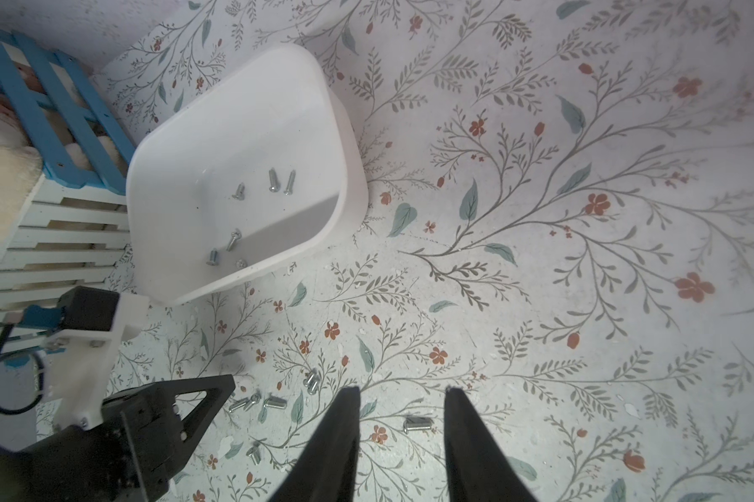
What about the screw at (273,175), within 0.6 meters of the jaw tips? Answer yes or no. yes
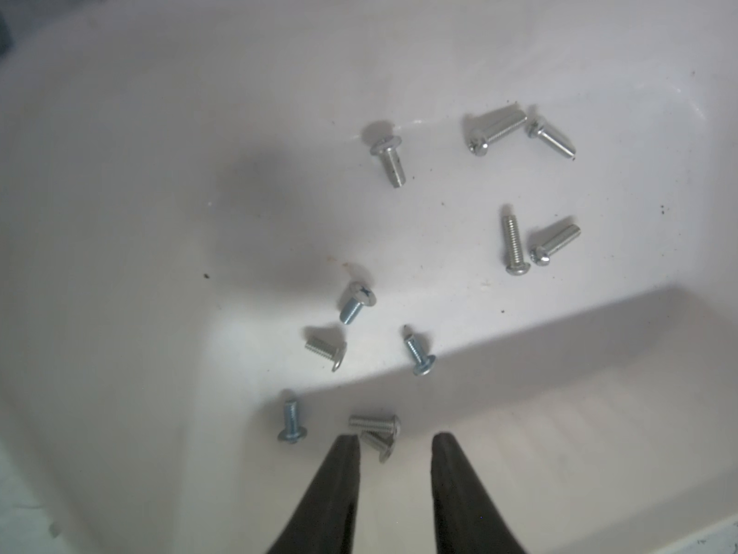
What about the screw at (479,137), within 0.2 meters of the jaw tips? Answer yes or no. yes
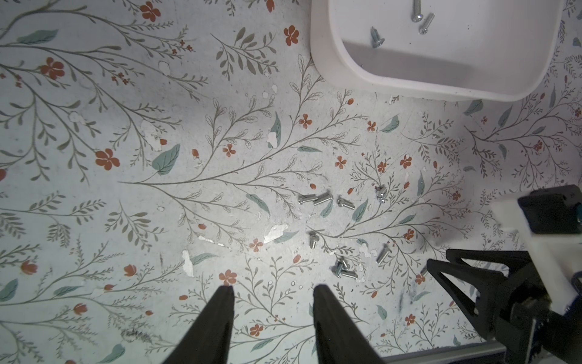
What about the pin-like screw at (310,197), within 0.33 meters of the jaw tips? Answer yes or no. yes
